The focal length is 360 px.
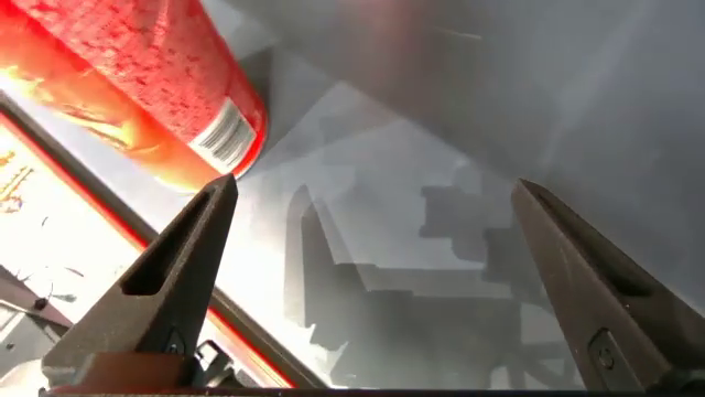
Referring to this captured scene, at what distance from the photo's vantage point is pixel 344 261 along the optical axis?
0.169 m

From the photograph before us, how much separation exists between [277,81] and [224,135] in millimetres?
74

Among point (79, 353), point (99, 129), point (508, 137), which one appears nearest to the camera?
point (79, 353)

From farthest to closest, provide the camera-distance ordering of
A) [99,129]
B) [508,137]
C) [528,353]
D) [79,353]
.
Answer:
[508,137]
[528,353]
[99,129]
[79,353]

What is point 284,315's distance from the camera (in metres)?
0.164

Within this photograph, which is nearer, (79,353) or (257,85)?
(79,353)

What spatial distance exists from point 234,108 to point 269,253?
0.070 meters

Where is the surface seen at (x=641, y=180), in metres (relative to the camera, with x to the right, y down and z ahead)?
(0.138, -0.008, 0.171)

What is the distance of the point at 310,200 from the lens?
0.596ft

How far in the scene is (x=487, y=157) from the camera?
0.181 meters

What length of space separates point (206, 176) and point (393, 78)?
0.113m

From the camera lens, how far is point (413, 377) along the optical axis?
0.490 ft

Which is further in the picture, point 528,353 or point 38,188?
point 38,188

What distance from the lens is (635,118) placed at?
0.599ft

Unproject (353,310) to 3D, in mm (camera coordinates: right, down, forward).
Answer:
(0, 50, 161)

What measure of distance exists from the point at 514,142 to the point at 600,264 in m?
0.111

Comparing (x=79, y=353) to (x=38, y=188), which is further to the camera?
(x=38, y=188)

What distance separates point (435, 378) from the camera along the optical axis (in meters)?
0.149

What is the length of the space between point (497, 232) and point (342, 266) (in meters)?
0.074

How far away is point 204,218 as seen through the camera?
0.310 ft

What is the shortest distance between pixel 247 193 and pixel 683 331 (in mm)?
168

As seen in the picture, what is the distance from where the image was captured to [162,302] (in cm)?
7.2

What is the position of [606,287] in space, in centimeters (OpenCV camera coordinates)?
(5.3, 1.9, 7.5)
